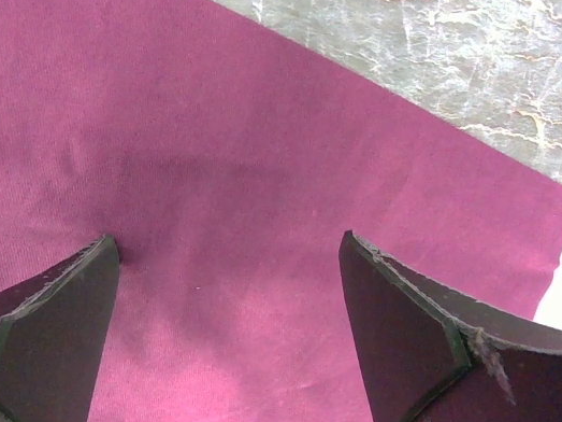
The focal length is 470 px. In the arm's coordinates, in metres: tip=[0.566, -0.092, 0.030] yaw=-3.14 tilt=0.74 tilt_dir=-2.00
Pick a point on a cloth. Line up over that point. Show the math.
Cloth: at (34, 104)
Going straight down, the gripper lands at: (212, 231)
Gap right in the image ≈ -0.054 m
Gap up in the image ≈ 0.044 m
Image right, in the arm's axes = (cos(yaw), sin(yaw)) = (cos(-3.14), sin(-3.14)) = (-1.000, -0.002)
Image up, in the arm's axes = (-sin(yaw), cos(yaw)) = (0.002, -1.000)
Move = gap right × image right + gap up × image up = -0.054 × (-1.000, -0.002) + 0.044 × (0.002, -1.000) = (0.054, -0.044) m
Target = tip + move = (0.566, -0.092) + (0.054, -0.044) = (0.620, -0.136) m
Distance to move = √(0.054² + (-0.044)²) = 0.070 m
Already lined up (within 0.02 m)? 0.070 ≥ 0.02, so no
